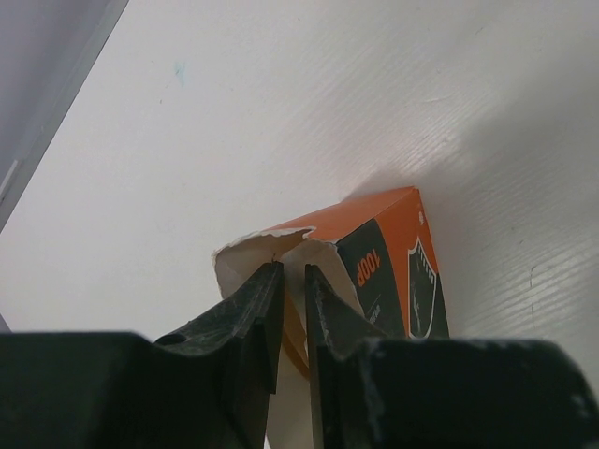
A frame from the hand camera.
(1) Now find how far the spot at pixel (189, 150) is from the spot at pixel (190, 113). Answer in centimeters. Round it. Tell me briefly.
Solution: Looks like 3 cm.
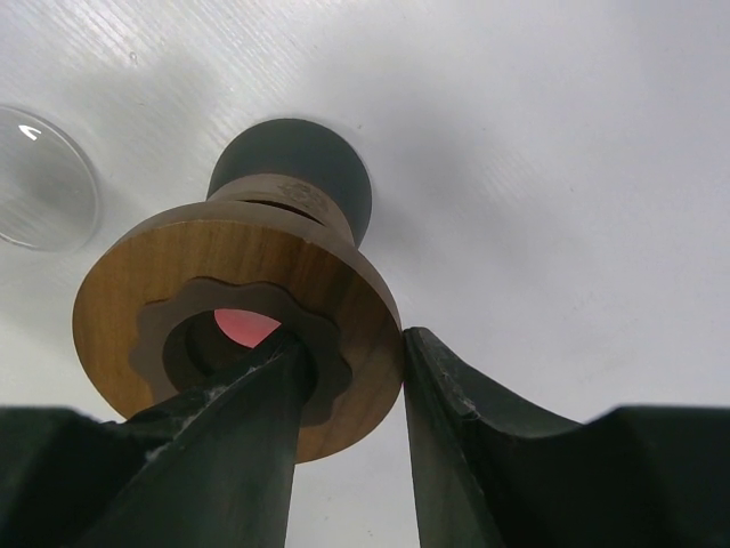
(2) Now find how far the spot at pixel (234, 394) is from the spot at pixel (424, 40). Answer in centimeters. Round it. Tell me briefly.
Solution: Looks like 20 cm.
